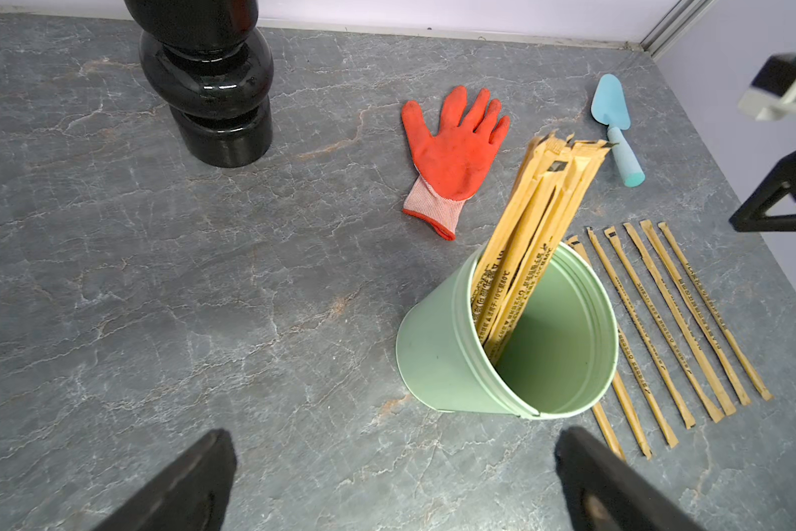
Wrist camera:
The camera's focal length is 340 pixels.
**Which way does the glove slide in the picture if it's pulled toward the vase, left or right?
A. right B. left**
B.

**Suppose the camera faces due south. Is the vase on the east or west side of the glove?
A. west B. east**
B.

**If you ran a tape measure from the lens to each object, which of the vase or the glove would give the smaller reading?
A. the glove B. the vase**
B.

